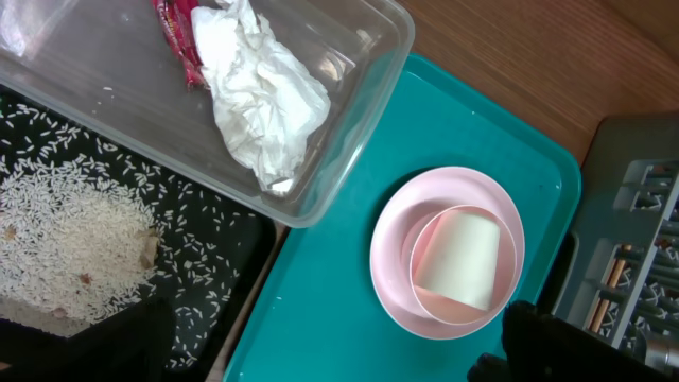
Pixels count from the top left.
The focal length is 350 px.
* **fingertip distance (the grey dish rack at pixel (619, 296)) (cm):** 38.6
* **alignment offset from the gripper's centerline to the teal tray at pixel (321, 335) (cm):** left 2.0 and down 22.1
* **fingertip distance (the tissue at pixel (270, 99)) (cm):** 24.3
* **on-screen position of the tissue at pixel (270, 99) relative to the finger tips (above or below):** above
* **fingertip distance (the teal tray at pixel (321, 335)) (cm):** 28.9
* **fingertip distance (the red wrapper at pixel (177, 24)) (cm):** 27.6
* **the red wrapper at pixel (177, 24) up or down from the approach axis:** up
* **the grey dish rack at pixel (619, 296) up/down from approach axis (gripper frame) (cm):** down 17.6
